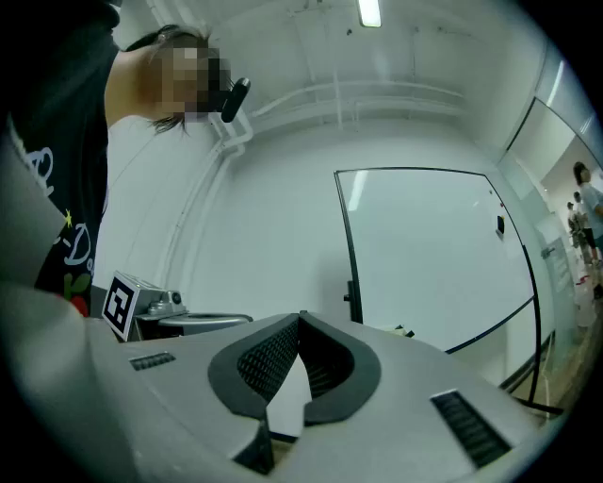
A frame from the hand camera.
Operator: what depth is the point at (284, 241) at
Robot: 107.4 cm.
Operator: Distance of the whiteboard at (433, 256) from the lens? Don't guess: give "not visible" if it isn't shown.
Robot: 43.3 cm.
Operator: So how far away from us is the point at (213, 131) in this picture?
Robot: 115.9 cm.
